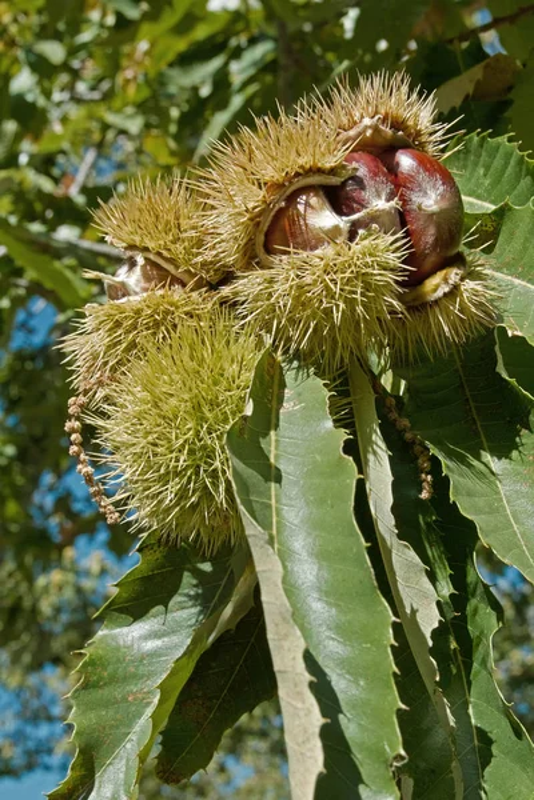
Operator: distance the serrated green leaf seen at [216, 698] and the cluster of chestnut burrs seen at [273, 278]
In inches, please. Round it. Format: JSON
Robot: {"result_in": 5}
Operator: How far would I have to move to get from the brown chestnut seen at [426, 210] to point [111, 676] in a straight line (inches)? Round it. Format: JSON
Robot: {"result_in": 6}
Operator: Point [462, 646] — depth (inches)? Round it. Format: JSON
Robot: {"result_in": 14}
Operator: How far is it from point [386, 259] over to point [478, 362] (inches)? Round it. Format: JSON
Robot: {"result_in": 2}
